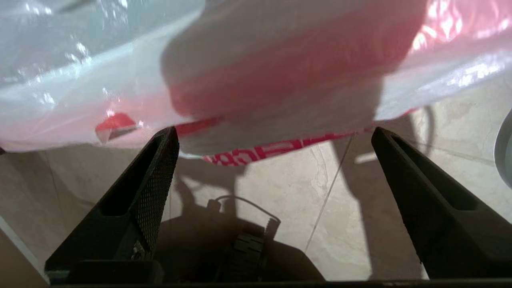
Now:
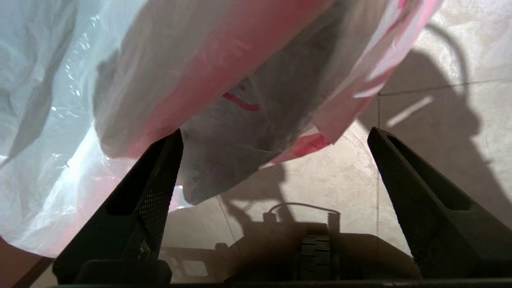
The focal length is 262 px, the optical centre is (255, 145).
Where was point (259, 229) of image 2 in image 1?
[198, 214]
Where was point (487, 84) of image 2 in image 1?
[438, 151]
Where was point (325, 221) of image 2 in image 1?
[264, 225]
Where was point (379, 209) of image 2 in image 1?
[316, 228]
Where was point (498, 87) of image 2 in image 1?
[445, 156]
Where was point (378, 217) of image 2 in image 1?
[311, 236]
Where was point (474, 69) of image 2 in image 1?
[434, 135]
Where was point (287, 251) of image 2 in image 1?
[217, 243]
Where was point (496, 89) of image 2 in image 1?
[443, 157]
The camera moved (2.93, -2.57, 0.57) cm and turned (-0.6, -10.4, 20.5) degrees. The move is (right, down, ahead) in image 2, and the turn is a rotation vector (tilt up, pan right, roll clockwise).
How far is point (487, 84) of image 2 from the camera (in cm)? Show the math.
In image 1: (438, 151)
Lens distortion: small
Corrected for the turn = (438, 151) rotated by (0.6, 10.4, -20.5) degrees = (507, 65)
Shift in x = 507 − 487 = 20 px
Pixels from centre = 507 − 255 = 252 px
Depth = (focal length × move right − pixels from centre × move ahead) ÷ shift = (262 × 2.93 − 252 × 0.57) ÷ 20 = (767.66 − 143.64) ÷ 20 = 624.02 ÷ 20 = 31.2 cm
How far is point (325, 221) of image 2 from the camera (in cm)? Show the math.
In image 1: (264, 225)
Lens distortion: small
Corrected for the turn = (264, 225) rotated by (0.6, 10.4, -20.5) degrees = (339, 208)
Shift in x = 339 − 325 = 14 px
Pixels from centre = 339 − 255 = 84 px
Depth = (focal length × move right − pixels from centre × move ahead) ÷ shift = (262 × 2.93 − 84 × 0.57) ÷ 14 = (767.66 − 47.88) ÷ 14 = 719.78 ÷ 14 = 51.4 cm
